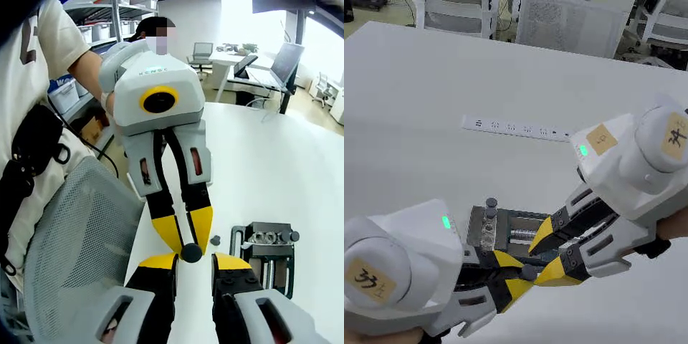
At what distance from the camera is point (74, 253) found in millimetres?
215

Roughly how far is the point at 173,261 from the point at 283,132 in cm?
54.5

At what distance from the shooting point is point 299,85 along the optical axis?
2559 mm

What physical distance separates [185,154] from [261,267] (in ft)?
0.728

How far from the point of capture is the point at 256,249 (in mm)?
192

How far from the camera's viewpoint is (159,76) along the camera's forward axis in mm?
85

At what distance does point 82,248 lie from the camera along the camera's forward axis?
230 mm

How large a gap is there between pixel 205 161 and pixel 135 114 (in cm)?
7.4

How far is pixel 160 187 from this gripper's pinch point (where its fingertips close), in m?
0.064

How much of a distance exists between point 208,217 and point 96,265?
0.275 metres

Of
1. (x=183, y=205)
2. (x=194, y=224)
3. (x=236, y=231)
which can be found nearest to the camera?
(x=194, y=224)

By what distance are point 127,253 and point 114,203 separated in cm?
12.3

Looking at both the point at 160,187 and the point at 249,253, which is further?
the point at 249,253

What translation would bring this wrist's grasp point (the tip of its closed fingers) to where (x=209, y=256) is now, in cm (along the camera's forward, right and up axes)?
(11.7, 4.5, -8.2)

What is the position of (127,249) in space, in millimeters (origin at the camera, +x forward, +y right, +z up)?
(304, -105, -172)

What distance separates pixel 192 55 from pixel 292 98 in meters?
2.274

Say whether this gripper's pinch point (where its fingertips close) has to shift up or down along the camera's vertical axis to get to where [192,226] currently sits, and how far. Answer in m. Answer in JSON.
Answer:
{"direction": "up", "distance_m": 0.022}

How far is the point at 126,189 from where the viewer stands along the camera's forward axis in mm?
307

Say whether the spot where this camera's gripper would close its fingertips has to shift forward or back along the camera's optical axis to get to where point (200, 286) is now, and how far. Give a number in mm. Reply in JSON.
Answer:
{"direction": "forward", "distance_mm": 84}

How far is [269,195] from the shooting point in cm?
28.9

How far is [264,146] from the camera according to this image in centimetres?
38.5

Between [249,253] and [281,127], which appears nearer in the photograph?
[249,253]

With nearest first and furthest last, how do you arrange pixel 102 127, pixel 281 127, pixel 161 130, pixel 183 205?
pixel 161 130 < pixel 183 205 < pixel 281 127 < pixel 102 127

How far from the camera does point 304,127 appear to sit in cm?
42.8

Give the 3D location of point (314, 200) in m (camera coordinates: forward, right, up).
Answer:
(0.251, 0.353, -0.068)

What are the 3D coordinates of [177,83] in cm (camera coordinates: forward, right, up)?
(9.0, 0.2, 6.0)
